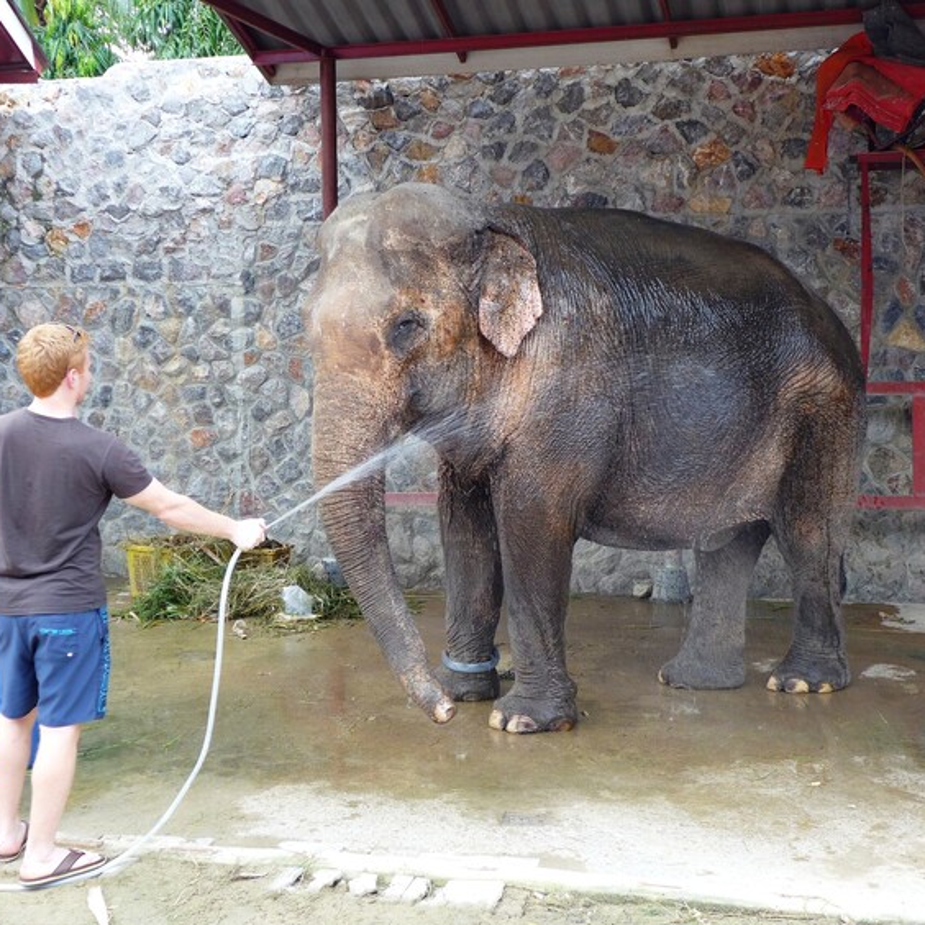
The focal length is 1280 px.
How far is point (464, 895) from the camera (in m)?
3.717
